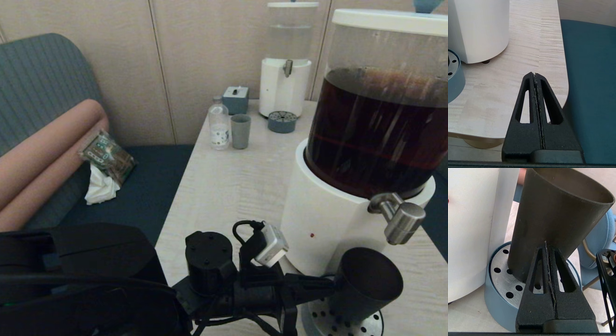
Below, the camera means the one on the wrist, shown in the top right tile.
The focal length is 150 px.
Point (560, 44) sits 43 cm from the camera.
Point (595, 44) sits 93 cm from the camera.
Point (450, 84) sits 24 cm from the camera.
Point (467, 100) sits 27 cm from the camera.
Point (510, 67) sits 34 cm from the camera.
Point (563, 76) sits 33 cm from the camera.
